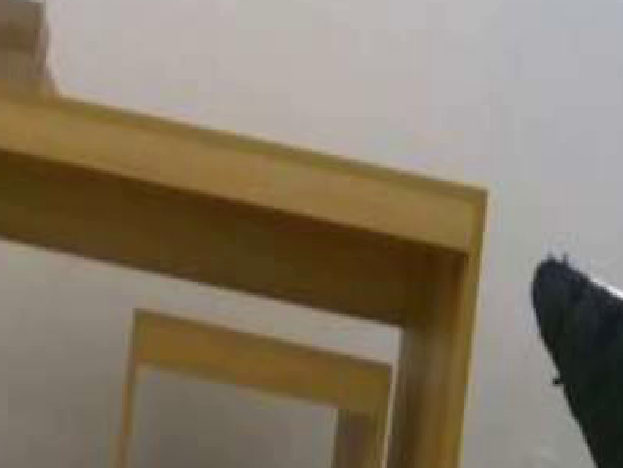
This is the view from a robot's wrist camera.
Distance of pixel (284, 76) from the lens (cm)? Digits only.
223

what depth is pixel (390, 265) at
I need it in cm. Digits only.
191

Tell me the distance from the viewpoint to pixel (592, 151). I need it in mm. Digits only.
2406

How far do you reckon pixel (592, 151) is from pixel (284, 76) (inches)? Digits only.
36

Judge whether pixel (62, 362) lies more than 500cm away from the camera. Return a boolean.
False

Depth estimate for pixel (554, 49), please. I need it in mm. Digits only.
2402

